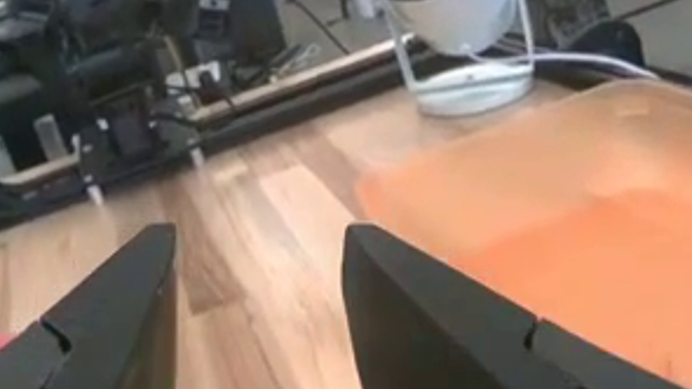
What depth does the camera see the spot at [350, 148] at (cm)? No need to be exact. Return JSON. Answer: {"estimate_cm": 69}
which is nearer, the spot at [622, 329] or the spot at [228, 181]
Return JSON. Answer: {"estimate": "spot at [622, 329]"}
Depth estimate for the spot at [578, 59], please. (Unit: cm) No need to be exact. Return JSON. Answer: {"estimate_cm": 67}
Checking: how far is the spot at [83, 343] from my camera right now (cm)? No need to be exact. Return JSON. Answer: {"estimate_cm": 7}
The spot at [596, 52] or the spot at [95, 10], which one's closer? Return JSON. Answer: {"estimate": "spot at [95, 10]"}
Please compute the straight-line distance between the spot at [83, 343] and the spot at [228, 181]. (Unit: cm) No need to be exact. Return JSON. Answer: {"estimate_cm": 62}
